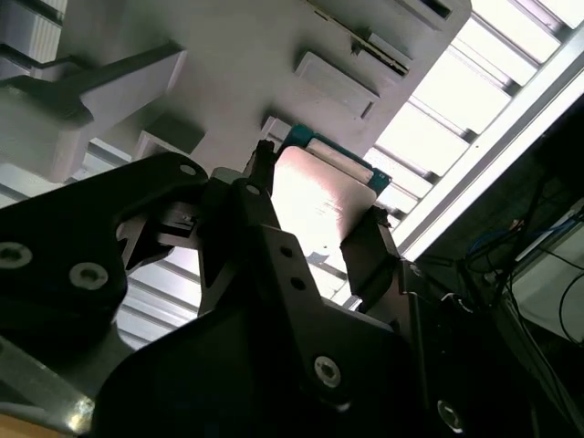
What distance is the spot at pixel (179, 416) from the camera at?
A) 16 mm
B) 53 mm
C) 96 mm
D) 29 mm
B
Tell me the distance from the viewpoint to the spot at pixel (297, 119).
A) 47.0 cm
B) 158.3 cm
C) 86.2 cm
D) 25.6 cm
D
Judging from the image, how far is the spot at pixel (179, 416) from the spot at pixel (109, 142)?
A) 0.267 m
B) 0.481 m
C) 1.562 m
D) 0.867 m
A
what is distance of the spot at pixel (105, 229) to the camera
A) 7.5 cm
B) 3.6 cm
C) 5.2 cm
A
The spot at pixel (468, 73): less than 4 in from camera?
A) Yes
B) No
B
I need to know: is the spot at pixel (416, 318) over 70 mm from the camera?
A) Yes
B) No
A
